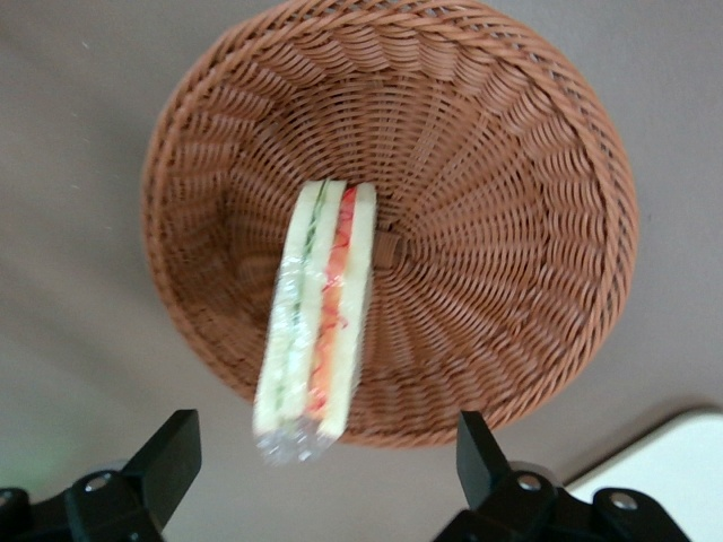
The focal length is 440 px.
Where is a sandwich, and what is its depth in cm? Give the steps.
Position in the image: (320, 322)
Edge pixels: (294, 456), (344, 180)
Size in pixels = √((344 − 294)² + (456 − 180)²) = 280 px
True size ≈ 16.2 cm
Depth = focal length × true size ÷ size in pixels = 440 × 16.2 ÷ 280 = 25.5 cm
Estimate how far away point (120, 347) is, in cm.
38.9
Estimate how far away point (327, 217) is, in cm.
26.0
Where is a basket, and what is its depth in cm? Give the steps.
Position in the image: (498, 215)
Edge pixels: (146, 248), (634, 191)
Size in pixels = √((634 − 146)² + (248 − 191)²) = 491 px
True size ≈ 28.4 cm
Depth = focal length × true size ÷ size in pixels = 440 × 28.4 ÷ 491 = 25.5 cm
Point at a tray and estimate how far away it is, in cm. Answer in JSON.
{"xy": [671, 474], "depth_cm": 37.0}
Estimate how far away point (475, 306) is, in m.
0.312
